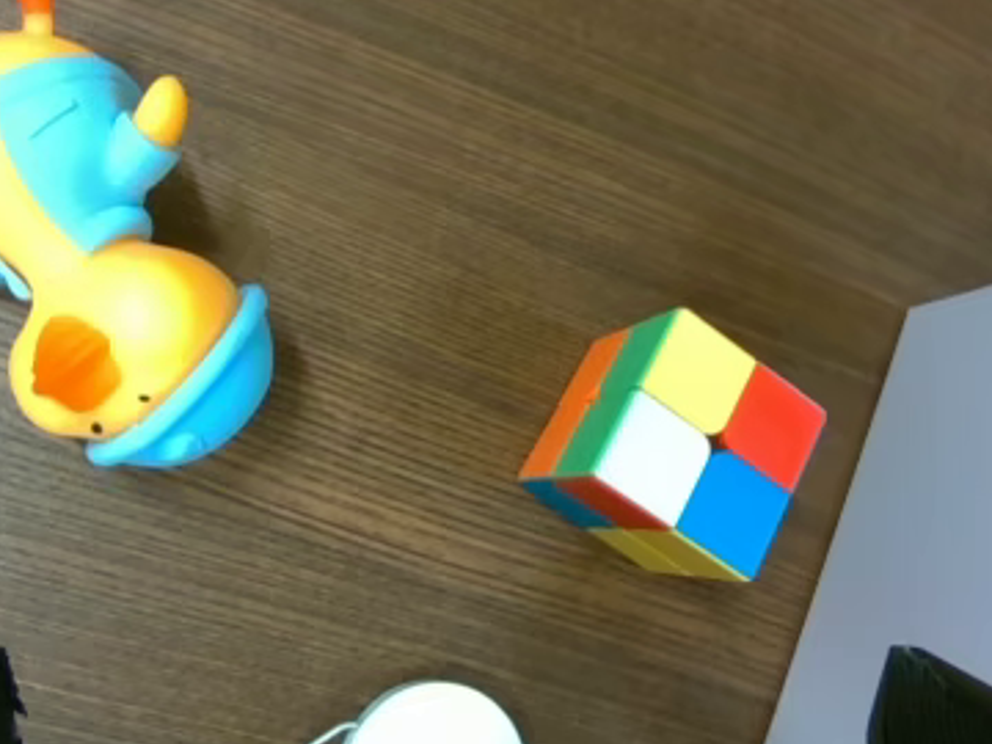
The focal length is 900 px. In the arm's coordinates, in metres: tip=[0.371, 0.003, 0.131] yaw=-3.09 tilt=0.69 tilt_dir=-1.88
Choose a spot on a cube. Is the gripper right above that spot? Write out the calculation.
Cube: at (670, 456)
Spot straight below the gripper: (289, 598)
Gap right in the picture ≈ 0.084 m
Gap up in the picture ≈ 0.036 m
Picture right, in the arm's axes = (cos(yaw), sin(yaw)) = (cos(-3.09), sin(-3.09)) = (-0.999, -0.052)
Picture up, in the arm's axes = (-sin(yaw), cos(yaw)) = (0.052, -0.999)
Move = gap right · picture right + gap up · picture up = 0.084 · (-0.999, -0.052) + 0.036 · (0.052, -0.999) = (-0.082, -0.040) m
Target = tip + move = (0.371, 0.003) + (-0.082, -0.040) = (0.289, -0.037) m
Length of the move = √((-0.082)² + (-0.040)²) = 0.091 m
Lined up (within 0.02 m)? 0.091 ≥ 0.02, so no
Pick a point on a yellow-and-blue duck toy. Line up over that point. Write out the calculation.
Yellow-and-blue duck toy: at (45, 141)
Spot straight below the gripper: (289, 598)
Gap right in the picture ≈ -0.060 m
Gap up in the picture ≈ 0.096 m
Picture right, in the arm's axes = (cos(yaw), sin(yaw)) = (cos(-3.09), sin(-3.09)) = (-0.999, -0.052)
Picture up, in the arm's axes = (-sin(yaw), cos(yaw)) = (0.052, -0.999)
Move = gap right · picture right + gap up · picture up = -0.060 · (-0.999, -0.052) + 0.096 · (0.052, -0.999) = (0.065, -0.093) m
Target = tip + move = (0.371, 0.003) + (0.065, -0.093) = (0.436, -0.090) m
Length of the move = √(0.065² + (-0.093)²) = 0.113 m
Already lined up (within 0.02 m)? 0.113 ≥ 0.02, so no
